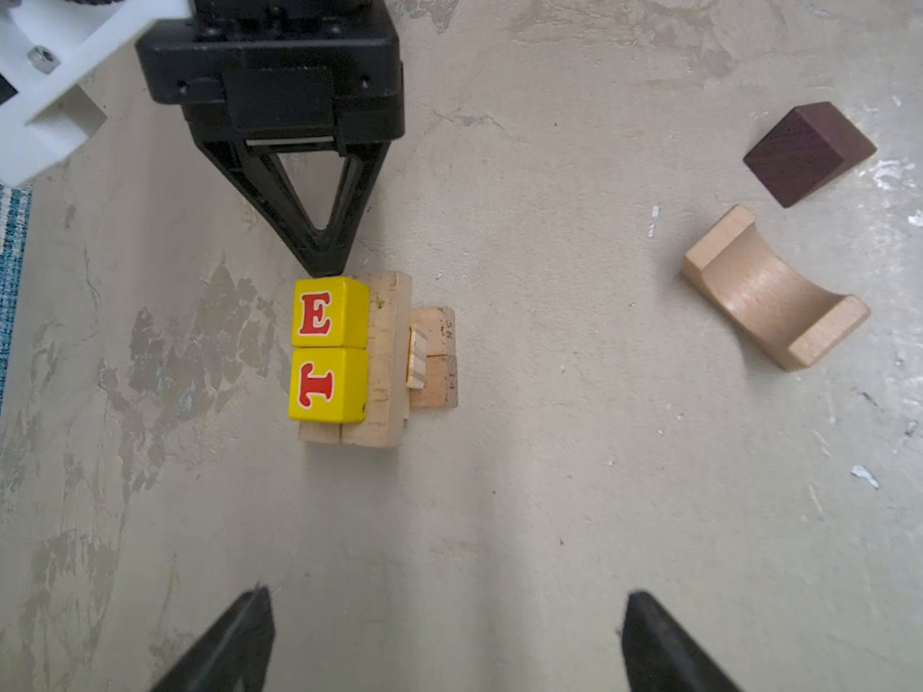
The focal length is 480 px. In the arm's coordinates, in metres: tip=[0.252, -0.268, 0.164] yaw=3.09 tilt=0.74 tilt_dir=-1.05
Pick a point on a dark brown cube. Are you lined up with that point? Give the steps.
Dark brown cube: pixel (813, 145)
Where the gripper would land if lowered straight down: (587, 450)
Offset right in the picture ~ 0.099 m
Offset up in the picture ~ 0.121 m
Picture right, in the arm's axes = (cos(yaw), sin(yaw)) = (cos(3.09), sin(3.09)) = (-0.999, 0.052)
Picture up, in the arm's axes = (-sin(yaw), cos(yaw)) = (-0.052, -0.999)
Move = offset right * picture right + offset up * picture up = 0.099 * (-0.999, 0.052) + 0.121 * (-0.052, -0.999) = (-0.105, -0.116) m
Target = tip + move = (0.252, -0.268) + (-0.105, -0.116) = (0.147, -0.384) m
Distance to move = sqrt((-0.105)**2 + (-0.116)**2) = 0.156 m
Lined up (within 0.02 m)? 0.156 >= 0.02, so no
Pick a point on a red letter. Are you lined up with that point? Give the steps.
Red letter: pixel (313, 302)
Where the gripper would land if lowered straight down: (587, 450)
Offset right in the picture ~ -0.102 m
Offset up in the picture ~ 0.065 m
Picture right, in the arm's axes = (cos(yaw), sin(yaw)) = (cos(3.09), sin(3.09)) = (-0.999, 0.052)
Picture up, in the arm's axes = (-sin(yaw), cos(yaw)) = (-0.052, -0.999)
Move = offset right * picture right + offset up * picture up = -0.102 * (-0.999, 0.052) + 0.065 * (-0.052, -0.999) = (0.099, -0.070) m
Target = tip + move = (0.252, -0.268) + (0.099, -0.070) = (0.351, -0.338) m
Distance to move = sqrt(0.099**2 + (-0.070)**2) = 0.121 m
Lined up (within 0.02 m)? 0.121 >= 0.02, so no
